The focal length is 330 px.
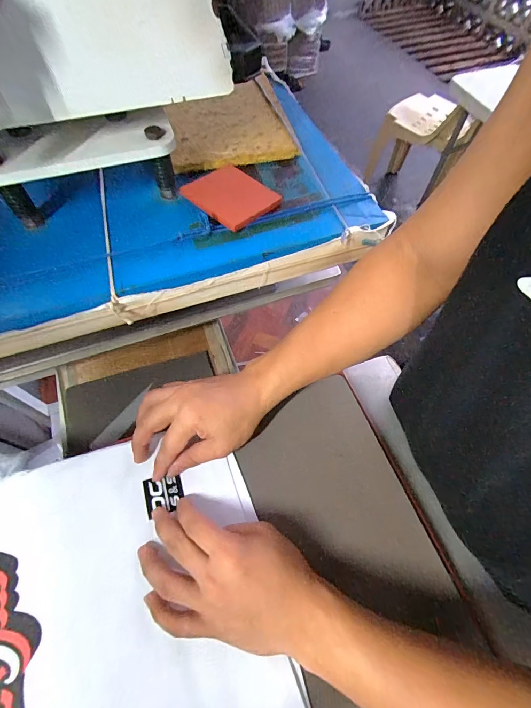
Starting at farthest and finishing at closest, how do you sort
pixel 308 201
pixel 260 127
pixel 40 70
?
pixel 260 127 → pixel 308 201 → pixel 40 70

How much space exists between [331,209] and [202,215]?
0.149 m

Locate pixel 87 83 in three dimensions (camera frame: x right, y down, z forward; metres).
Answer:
(-0.149, -0.228, 0.281)

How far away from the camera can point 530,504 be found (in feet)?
0.699

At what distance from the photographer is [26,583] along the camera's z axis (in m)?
0.299

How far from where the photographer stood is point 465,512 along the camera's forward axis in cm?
29.2

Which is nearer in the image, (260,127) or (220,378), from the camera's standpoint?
(220,378)

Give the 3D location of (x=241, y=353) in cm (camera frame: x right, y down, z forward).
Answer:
(-10.6, -0.4, 148.6)

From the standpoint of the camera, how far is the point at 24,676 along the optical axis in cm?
27.0

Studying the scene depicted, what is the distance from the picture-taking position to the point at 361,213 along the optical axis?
38.4 centimetres

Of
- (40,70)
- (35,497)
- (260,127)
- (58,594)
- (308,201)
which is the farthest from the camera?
(260,127)

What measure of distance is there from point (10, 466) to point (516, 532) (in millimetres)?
467

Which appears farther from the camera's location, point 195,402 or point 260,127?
point 260,127

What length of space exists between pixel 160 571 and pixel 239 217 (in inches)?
13.56

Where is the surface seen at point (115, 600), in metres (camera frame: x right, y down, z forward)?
(-0.133, 0.218, 0.295)

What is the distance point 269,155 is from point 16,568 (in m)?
0.518

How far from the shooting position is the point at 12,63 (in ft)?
0.829

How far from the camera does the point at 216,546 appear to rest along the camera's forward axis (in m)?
0.270

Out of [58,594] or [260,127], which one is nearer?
[58,594]

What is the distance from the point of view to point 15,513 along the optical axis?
32.1cm

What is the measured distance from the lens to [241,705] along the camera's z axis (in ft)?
0.864

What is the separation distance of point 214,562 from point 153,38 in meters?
0.421

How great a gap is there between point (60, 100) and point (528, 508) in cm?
47.0
